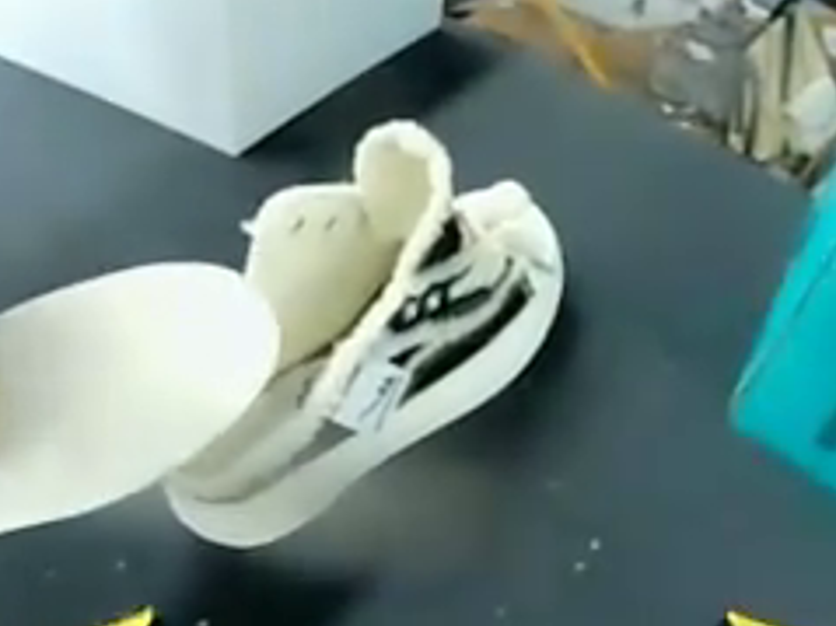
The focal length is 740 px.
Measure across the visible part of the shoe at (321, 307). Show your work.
Actual span ≈ 13.1 cm
Edges: (258, 214), (413, 443)
Span in pixels = √((413 − 258)² + (443 − 214)²) = 277 px
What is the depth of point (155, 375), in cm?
25.6
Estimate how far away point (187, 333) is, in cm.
27.1
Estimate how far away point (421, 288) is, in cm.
30.8
